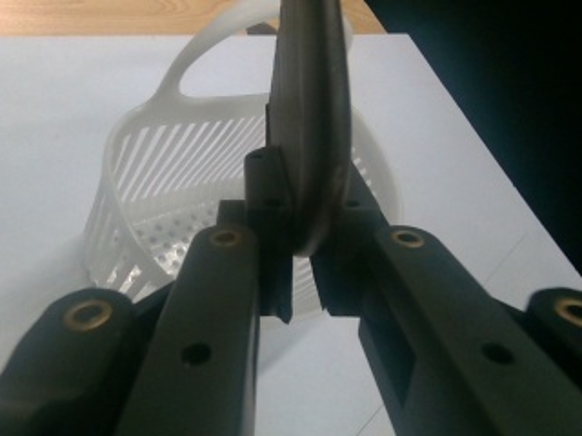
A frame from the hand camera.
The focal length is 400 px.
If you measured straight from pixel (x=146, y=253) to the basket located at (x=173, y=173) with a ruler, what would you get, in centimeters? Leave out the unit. 9.0
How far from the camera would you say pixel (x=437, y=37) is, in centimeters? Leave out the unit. 58.2
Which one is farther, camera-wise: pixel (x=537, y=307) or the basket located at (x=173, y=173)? basket located at (x=173, y=173)
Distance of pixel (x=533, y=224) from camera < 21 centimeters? no
